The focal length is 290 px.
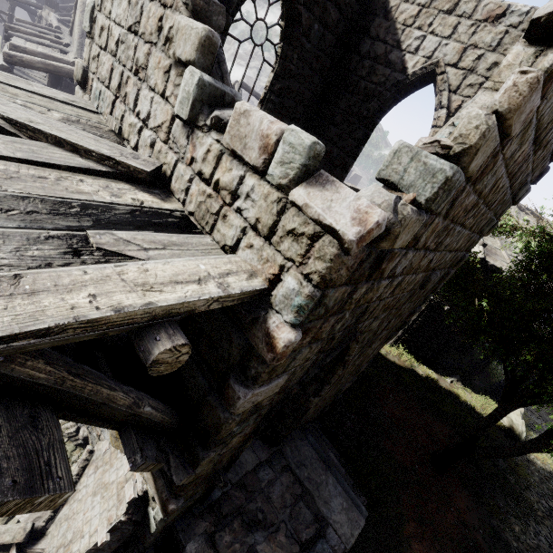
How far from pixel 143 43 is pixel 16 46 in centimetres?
1427

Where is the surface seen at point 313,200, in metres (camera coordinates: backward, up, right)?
(-2.17, 0.57, 0.28)

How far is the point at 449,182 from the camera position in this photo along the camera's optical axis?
7.30 feet

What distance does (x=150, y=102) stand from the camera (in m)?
3.65

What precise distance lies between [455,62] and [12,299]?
27.6ft

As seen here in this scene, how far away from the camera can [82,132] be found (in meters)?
3.30

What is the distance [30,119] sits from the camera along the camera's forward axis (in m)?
3.02

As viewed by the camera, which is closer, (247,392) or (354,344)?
(247,392)

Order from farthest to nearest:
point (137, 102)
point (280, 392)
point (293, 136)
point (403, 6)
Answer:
1. point (403, 6)
2. point (137, 102)
3. point (280, 392)
4. point (293, 136)

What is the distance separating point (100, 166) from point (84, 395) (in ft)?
7.44

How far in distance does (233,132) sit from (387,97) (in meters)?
6.25

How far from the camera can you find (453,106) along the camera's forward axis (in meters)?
6.23

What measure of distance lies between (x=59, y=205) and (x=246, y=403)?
7.83 feet

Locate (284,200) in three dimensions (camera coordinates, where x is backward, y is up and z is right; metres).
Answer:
(-2.36, 0.61, 0.07)

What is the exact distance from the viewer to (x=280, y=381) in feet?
10.4

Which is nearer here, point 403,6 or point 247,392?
point 247,392

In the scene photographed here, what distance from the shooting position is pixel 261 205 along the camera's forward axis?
2527 mm

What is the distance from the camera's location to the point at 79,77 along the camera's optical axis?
16.3 feet

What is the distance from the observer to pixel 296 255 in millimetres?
2309

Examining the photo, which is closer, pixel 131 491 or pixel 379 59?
pixel 131 491

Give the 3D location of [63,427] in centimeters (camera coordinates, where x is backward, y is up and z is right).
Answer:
(-643, -331, -467)

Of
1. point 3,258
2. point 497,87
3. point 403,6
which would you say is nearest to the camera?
point 3,258

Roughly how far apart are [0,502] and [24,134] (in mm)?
3217
